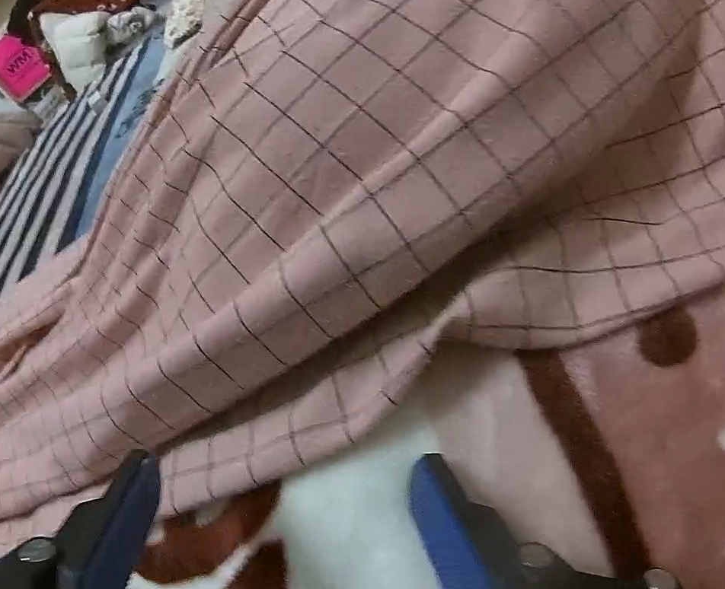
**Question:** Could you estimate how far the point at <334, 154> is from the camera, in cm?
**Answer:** 13.5 centimetres.

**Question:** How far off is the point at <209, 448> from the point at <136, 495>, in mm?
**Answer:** 59 millimetres.

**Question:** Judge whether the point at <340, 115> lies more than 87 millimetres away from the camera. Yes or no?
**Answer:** Yes.

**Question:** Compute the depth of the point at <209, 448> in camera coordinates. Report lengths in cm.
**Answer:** 14.5 centimetres.

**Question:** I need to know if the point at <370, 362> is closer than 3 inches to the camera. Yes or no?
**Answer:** No.

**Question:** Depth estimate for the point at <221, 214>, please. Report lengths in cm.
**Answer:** 14.9 centimetres.

